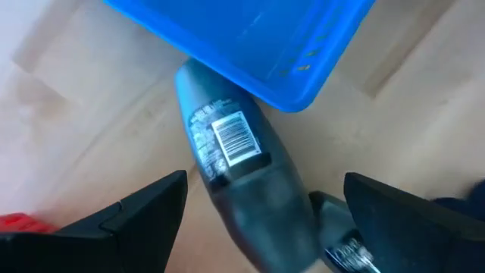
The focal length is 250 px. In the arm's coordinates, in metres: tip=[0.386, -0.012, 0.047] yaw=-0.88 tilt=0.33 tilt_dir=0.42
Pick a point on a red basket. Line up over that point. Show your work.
Red basket: at (23, 220)
Where the gripper would land: (267, 181)
Offset right in the image ≈ -0.129 m
Offset up in the image ≈ -0.026 m
Image right, in the arm's axes = (cos(yaw), sin(yaw)) = (cos(-0.88), sin(-0.88)) = (0.637, -0.771)
Image up, in the arm's axes = (-sin(yaw), cos(yaw)) = (0.771, 0.637)
Move = offset right × image right + offset up × image up = -0.129 × (0.637, -0.771) + (-0.026) × (0.771, 0.637) = (-0.102, 0.083) m
Goal = tip + move = (0.386, -0.012) + (-0.102, 0.083) = (0.284, 0.071) m
Length of the move = √((-0.102)² + 0.083²) = 0.132 m
Lined up before moving (within 0.02 m)? 0.132 ≥ 0.02, so no
